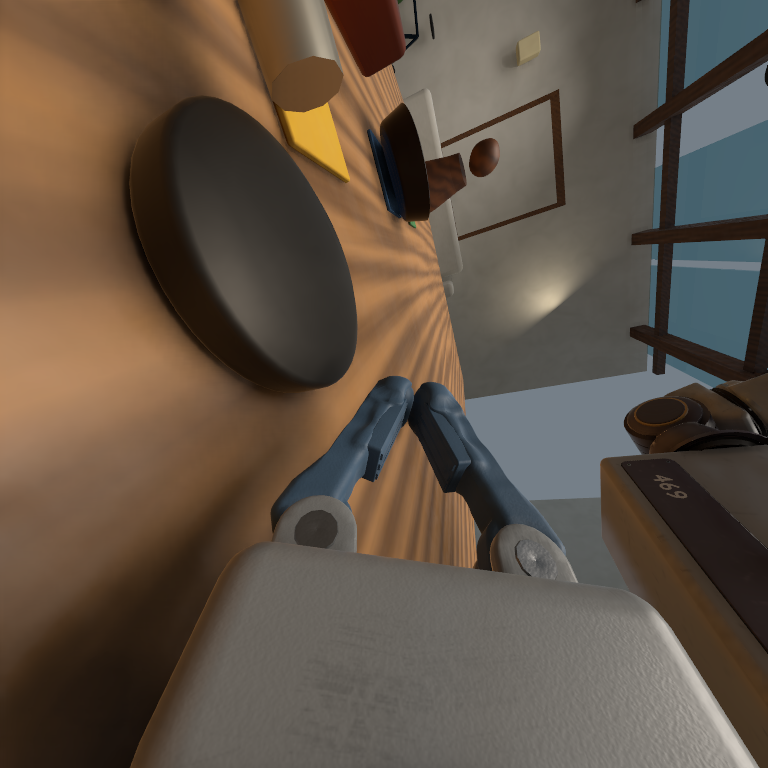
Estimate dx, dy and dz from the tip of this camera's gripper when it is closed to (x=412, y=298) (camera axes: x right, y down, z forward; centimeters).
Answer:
(3.9, -15.7, 36.4)

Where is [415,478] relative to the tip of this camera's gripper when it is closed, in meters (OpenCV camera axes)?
(0.022, 0.095, 0.174)

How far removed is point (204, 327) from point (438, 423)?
0.264 ft

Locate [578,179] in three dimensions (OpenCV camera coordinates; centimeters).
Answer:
(253.1, -266.1, 359.8)

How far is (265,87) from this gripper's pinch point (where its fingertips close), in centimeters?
19.2

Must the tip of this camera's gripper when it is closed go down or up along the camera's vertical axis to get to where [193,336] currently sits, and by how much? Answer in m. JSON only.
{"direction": "up", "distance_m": 0.021}

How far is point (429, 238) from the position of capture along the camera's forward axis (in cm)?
114.8

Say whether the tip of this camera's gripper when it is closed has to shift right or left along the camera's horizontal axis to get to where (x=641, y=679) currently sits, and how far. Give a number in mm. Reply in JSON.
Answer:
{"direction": "right", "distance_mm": 23}

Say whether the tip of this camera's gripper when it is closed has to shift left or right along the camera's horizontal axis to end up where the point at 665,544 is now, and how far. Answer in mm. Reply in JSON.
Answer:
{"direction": "right", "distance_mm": 250}

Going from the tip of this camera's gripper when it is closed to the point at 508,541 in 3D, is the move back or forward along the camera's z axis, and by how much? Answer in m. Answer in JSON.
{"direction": "back", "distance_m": 0.057}

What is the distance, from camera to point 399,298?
38.6 cm

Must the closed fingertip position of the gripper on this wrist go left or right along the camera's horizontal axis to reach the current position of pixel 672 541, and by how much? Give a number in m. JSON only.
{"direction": "right", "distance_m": 0.256}

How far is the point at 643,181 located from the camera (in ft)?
11.387

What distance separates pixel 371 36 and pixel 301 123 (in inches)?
6.32

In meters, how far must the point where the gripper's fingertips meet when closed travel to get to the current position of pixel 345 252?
0.158

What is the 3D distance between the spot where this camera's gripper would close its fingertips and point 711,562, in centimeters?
32.1

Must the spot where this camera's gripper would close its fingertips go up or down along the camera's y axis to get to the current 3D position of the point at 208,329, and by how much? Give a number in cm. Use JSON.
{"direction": "up", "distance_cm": 2.2}

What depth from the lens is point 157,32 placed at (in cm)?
9.5

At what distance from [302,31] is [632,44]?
543.8 cm

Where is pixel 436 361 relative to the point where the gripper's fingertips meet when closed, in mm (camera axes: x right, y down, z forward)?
(110, -58, 516)
